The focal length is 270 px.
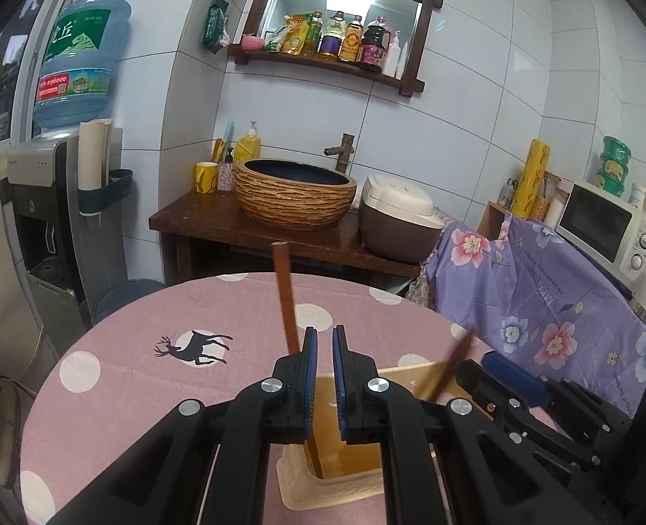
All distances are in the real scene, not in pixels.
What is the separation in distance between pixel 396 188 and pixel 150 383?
657 mm

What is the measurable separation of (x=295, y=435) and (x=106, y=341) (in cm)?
37.0

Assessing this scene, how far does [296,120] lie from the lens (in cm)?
94.7

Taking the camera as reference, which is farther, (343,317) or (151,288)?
(151,288)

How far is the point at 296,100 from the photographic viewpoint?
908 mm

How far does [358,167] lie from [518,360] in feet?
3.145

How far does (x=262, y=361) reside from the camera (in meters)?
0.337

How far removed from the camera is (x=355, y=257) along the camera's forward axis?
2.297 ft

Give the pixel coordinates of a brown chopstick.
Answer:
(287, 305)

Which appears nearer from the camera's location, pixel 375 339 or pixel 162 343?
pixel 162 343

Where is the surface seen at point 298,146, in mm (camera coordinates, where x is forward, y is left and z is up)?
(997, 98, 466)

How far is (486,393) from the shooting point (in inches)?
4.26

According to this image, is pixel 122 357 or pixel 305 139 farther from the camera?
pixel 305 139

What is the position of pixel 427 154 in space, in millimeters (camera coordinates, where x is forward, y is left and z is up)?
(1010, -443, 464)

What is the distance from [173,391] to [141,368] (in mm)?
58

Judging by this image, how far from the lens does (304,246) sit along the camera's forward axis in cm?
68.5

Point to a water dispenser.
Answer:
(64, 192)

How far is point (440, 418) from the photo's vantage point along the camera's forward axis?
0.065 m

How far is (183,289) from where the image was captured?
41.9 centimetres
